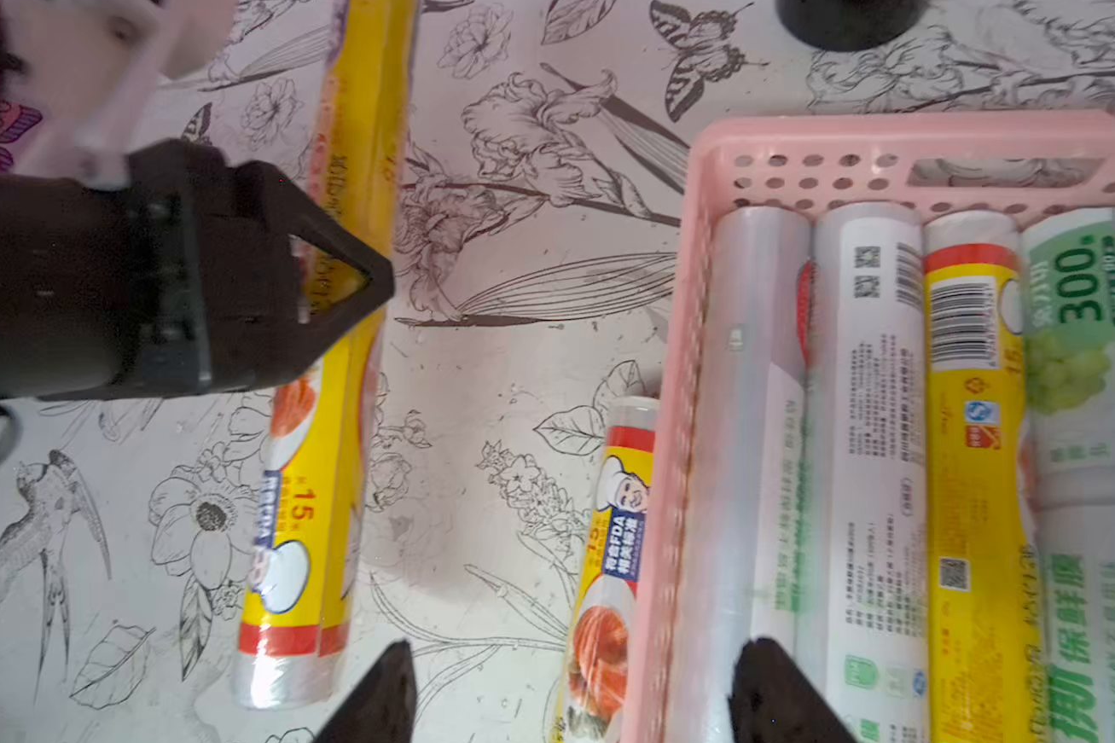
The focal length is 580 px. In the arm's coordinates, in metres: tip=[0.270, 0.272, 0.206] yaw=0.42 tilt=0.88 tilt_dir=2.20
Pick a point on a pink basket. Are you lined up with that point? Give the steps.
Pink basket: pixel (811, 163)
Going straight down, the gripper lands at: (665, 635)
Offset right in the image ≈ 0.075 m
Offset up in the image ≈ 0.181 m
Image right, in the arm's axes = (cos(yaw), sin(yaw)) = (cos(0.42), sin(0.42)) = (0.913, 0.408)
Image up, in the arm's axes = (-sin(yaw), cos(yaw)) = (-0.408, 0.913)
Move = offset right × image right + offset up × image up = 0.075 × (0.913, 0.408) + 0.181 × (-0.408, 0.913) = (-0.005, 0.196) m
Target = tip + move = (0.270, 0.272) + (-0.005, 0.196) = (0.265, 0.468) m
Length of the move = √((-0.005)² + 0.196²) = 0.196 m
Lined up (within 0.02 m)? 0.196 ≥ 0.02, so no
